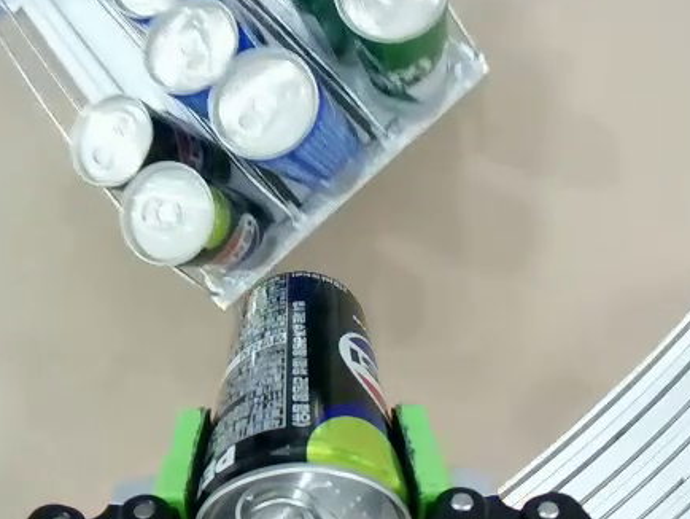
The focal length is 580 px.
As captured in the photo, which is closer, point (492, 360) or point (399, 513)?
point (399, 513)

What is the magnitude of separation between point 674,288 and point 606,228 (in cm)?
6.5

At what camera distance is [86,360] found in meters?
0.419

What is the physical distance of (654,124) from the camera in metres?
0.352

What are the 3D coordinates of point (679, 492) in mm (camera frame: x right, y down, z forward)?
(330, 225, 460)

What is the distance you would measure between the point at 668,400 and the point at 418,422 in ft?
1.464

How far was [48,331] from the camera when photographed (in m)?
0.427

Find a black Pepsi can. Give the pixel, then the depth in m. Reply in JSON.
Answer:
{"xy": [306, 363], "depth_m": 0.143}

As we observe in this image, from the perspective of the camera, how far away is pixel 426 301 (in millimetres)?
376

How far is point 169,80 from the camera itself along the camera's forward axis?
0.262 metres

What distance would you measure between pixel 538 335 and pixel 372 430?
266 millimetres

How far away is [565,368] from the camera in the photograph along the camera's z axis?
1.177 feet

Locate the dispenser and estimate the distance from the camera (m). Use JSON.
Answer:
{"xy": [88, 5], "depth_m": 0.430}

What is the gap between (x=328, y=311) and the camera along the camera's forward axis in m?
0.174

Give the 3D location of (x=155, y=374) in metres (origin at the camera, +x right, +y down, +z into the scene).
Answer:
(-0.142, 0.087, 0.408)

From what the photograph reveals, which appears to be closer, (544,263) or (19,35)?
(544,263)

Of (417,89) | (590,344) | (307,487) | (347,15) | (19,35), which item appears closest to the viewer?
(307,487)

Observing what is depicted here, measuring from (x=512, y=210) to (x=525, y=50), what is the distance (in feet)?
0.374

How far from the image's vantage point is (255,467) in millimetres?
109
